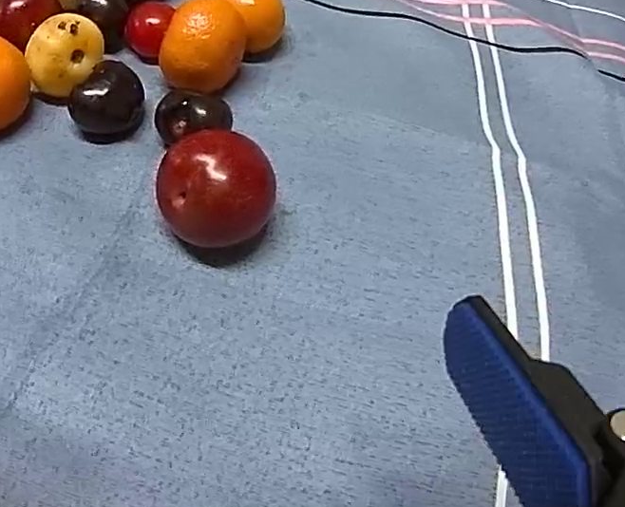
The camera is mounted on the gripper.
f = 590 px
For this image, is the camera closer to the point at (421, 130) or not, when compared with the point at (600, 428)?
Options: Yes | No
No
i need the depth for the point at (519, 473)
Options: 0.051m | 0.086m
0.086m
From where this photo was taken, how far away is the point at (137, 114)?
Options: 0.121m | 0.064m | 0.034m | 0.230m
0.230m
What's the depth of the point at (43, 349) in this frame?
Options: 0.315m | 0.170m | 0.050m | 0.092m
0.170m
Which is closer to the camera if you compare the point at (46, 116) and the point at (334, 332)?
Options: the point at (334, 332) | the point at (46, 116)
the point at (334, 332)
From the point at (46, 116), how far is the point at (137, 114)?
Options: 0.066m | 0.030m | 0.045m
0.045m
